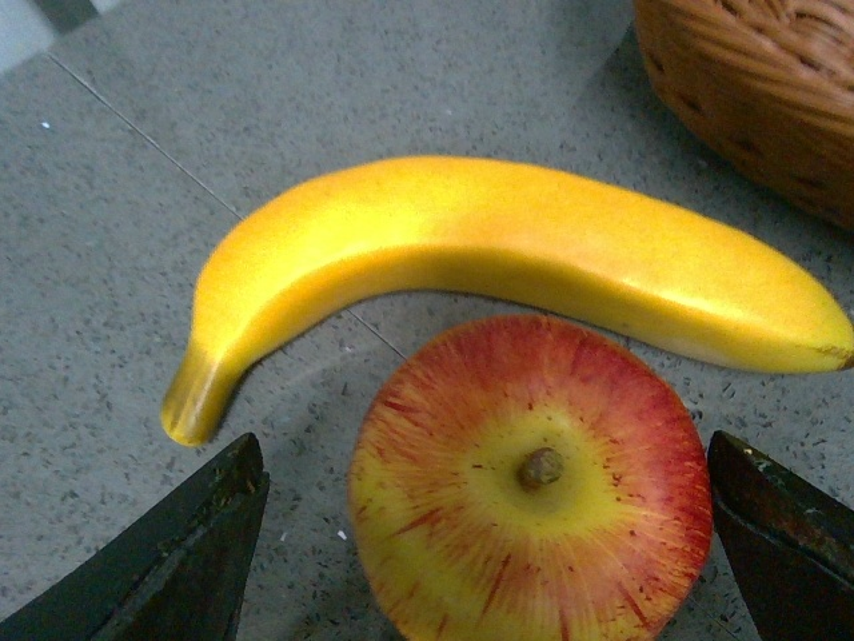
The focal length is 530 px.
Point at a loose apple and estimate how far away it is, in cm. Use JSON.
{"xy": [534, 482], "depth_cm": 9.0}
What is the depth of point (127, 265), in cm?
19.9
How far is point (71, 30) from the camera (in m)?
0.274
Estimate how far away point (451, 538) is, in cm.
8.4
